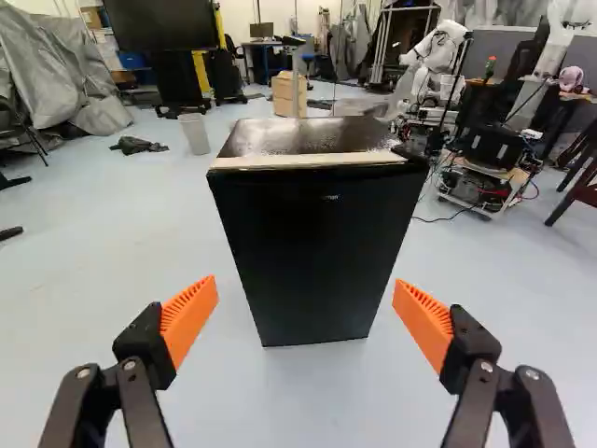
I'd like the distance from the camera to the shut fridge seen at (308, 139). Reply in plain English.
Roughly 0.60 m from the viewpoint.

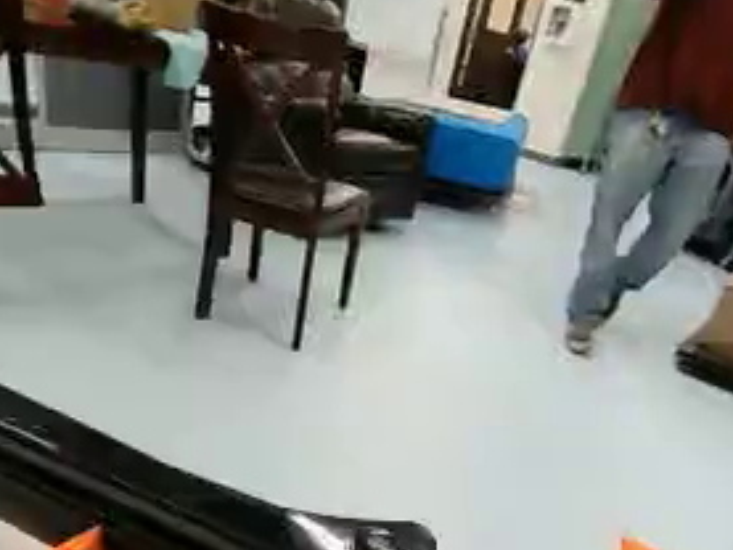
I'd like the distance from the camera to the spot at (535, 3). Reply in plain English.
Roughly 7.25 m from the viewpoint.

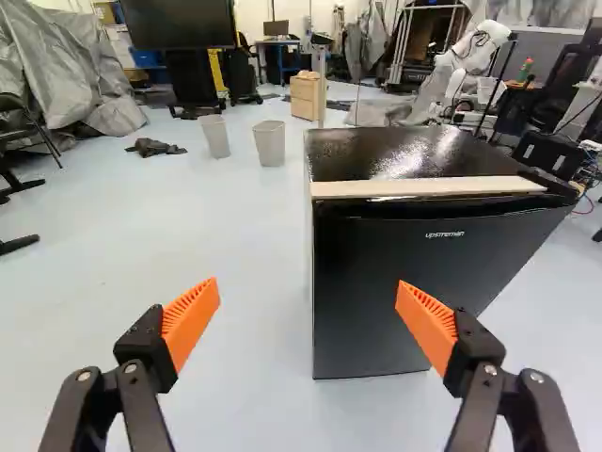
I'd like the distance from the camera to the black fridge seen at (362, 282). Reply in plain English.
Roughly 0.48 m from the viewpoint.

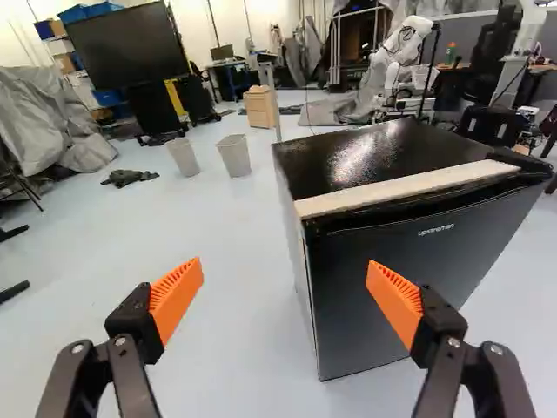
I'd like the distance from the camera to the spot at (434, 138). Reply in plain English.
Roughly 0.53 m from the viewpoint.

